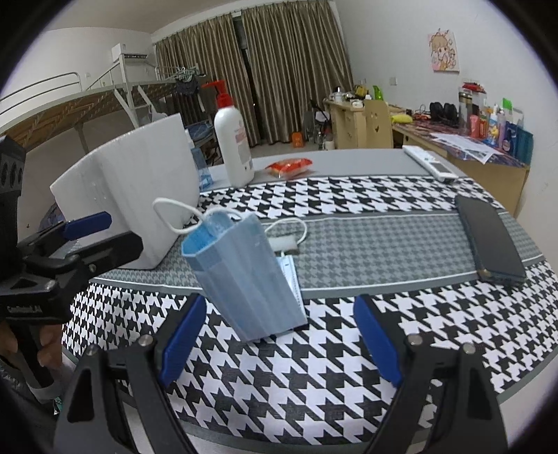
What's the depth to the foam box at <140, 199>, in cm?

approximately 20.6 centimeters

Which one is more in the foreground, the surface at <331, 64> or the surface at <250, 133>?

the surface at <331, 64>

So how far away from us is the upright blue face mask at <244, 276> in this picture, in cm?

approximately 11.6 centimeters

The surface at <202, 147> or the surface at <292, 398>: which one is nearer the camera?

the surface at <292, 398>

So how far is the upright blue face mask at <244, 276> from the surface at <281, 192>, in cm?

approximately 23.7 centimeters

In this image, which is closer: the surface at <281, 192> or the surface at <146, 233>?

the surface at <146, 233>

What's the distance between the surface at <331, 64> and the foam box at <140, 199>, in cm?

approximately 383.0 centimeters

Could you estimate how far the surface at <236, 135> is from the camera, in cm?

approximately 32.4 centimeters

